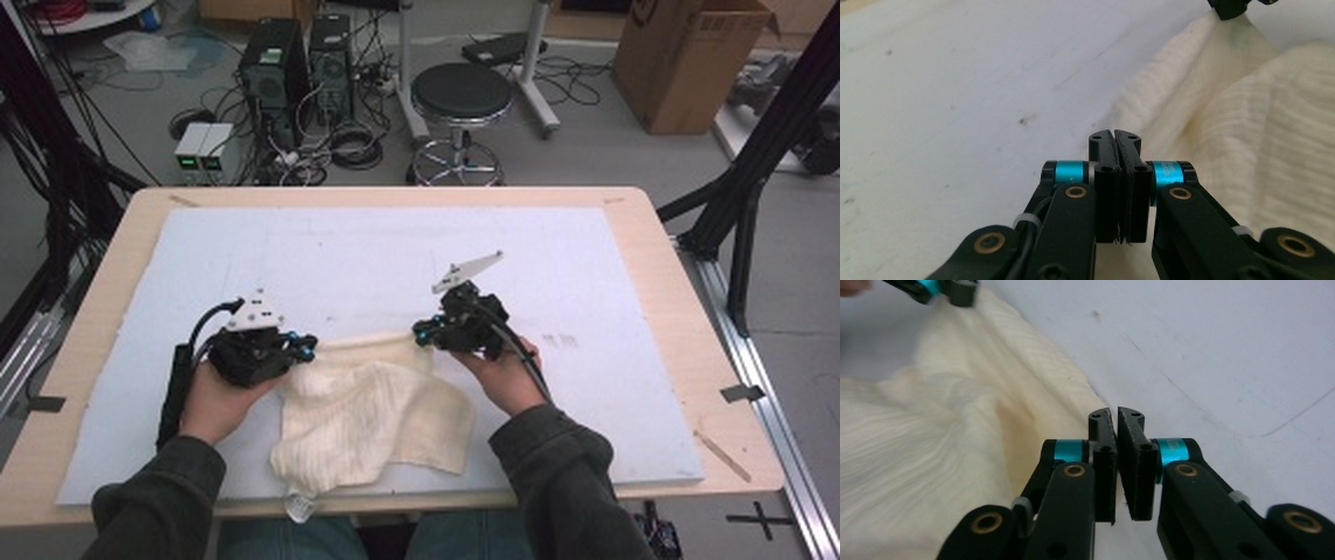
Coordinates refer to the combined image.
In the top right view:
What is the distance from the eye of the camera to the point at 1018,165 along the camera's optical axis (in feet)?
0.57

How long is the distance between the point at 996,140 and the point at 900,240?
0.08 m

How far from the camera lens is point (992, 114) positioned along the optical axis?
19.7 centimetres

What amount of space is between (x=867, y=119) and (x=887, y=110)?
0.048 feet

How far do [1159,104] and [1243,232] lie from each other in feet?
0.44

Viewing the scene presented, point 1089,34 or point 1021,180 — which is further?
point 1089,34

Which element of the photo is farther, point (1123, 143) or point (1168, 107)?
point (1168, 107)

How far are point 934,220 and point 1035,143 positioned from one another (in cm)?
7.9

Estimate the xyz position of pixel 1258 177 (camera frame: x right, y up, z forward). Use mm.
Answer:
(104, -23, 153)

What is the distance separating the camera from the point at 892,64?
0.753 ft

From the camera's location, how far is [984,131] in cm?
18.9

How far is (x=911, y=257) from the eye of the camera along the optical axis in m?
0.14

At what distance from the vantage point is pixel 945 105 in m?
0.20

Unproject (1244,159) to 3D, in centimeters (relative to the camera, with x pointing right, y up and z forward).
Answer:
(9.9, -1.2, 16.0)

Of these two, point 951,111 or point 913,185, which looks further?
point 951,111

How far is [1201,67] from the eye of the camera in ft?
0.67

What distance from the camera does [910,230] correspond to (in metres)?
0.15
